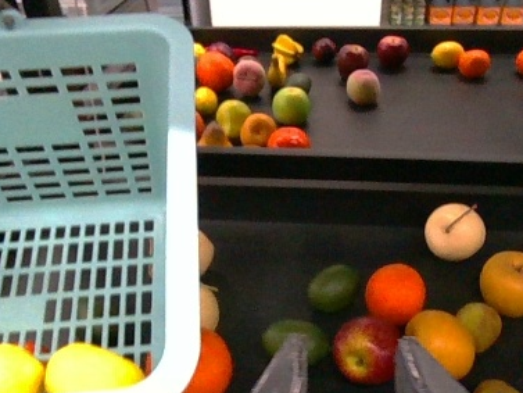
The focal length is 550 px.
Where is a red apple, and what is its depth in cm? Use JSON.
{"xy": [364, 346], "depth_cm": 62.0}
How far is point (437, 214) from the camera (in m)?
0.827
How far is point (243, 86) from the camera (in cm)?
133.1
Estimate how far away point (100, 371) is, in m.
0.394
